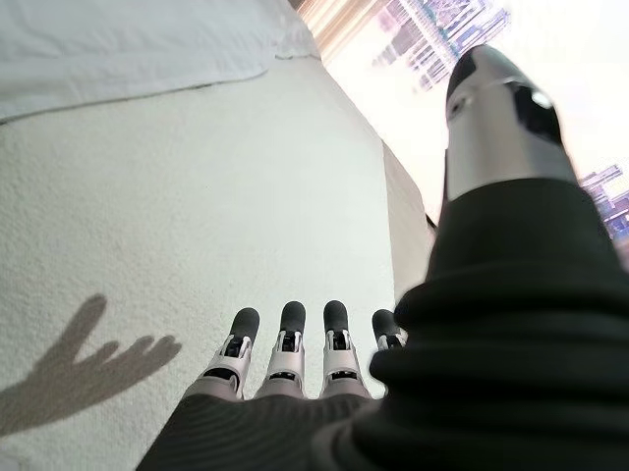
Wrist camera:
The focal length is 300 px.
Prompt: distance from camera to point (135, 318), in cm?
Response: Its depth is about 28.9 centimetres.

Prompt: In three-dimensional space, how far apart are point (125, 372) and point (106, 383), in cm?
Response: Just about 1.6 centimetres.

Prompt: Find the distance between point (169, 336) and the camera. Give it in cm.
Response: It's roughly 30.1 centimetres from the lens.

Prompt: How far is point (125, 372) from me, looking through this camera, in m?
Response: Around 0.285 metres.

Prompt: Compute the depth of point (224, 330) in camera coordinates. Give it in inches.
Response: The depth is 12.7 inches.

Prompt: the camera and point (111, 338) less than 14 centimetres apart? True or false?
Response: False

